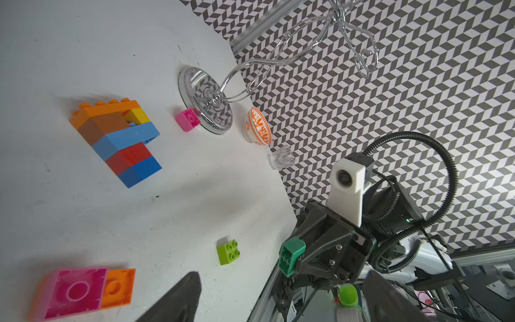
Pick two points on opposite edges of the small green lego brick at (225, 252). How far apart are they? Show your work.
True span ≈ 3.6 cm
Edge pixels: (218, 256), (237, 248)
Span in the image = sqrt((237 - 218)^2 + (256 - 248)^2) = 21 px
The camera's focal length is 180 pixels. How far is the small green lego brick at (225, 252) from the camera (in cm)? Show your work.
Distance = focal length * true span / span in the image = 180 * 3.6 / 21 = 30.9 cm
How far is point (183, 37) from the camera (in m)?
0.452
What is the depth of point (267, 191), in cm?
59.4
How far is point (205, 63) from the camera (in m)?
0.503
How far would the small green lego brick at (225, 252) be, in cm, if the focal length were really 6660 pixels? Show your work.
Distance = focal length * true span / span in the image = 6660 * 3.6 / 21 = 1141.7 cm
